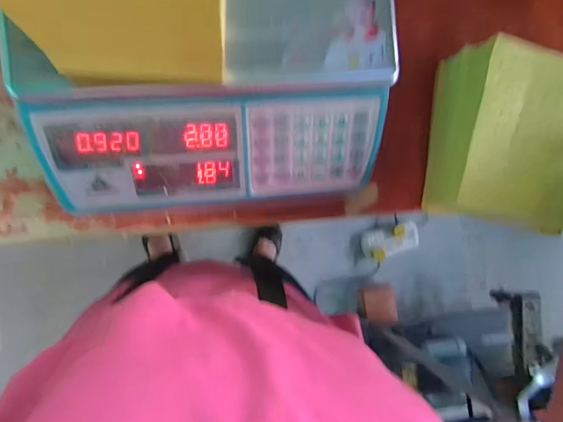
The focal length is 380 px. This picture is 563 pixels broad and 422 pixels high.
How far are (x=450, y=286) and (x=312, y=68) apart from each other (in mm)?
1312

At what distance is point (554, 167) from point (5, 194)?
51.8 cm

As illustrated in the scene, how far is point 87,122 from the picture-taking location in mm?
303

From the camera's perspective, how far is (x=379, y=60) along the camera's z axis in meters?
0.307

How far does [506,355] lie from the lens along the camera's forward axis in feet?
4.085

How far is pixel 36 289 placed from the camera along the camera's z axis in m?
1.178

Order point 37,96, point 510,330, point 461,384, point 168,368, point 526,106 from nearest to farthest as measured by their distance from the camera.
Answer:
point 168,368
point 37,96
point 526,106
point 461,384
point 510,330

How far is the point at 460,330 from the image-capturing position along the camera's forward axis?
137.8cm

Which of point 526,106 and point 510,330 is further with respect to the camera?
point 510,330

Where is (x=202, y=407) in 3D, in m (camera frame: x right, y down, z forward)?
(-0.037, 0.093, 0.179)

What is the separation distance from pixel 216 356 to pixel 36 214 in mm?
264

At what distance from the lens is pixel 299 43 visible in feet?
0.969

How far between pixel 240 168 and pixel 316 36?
0.418ft

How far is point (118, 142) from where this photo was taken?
1.035ft

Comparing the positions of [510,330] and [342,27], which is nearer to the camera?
[342,27]

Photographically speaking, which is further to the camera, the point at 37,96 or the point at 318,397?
the point at 37,96

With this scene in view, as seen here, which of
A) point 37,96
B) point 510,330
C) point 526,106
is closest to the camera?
point 37,96

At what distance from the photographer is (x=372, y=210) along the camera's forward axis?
0.415m

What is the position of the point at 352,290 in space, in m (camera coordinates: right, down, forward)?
(0.242, 0.272, 1.285)

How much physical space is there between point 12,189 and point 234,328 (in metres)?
0.268

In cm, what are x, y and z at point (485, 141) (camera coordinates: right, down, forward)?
(18.2, -6.2, 33.5)

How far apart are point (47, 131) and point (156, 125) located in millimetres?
84

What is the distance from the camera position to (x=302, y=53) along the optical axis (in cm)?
29.8
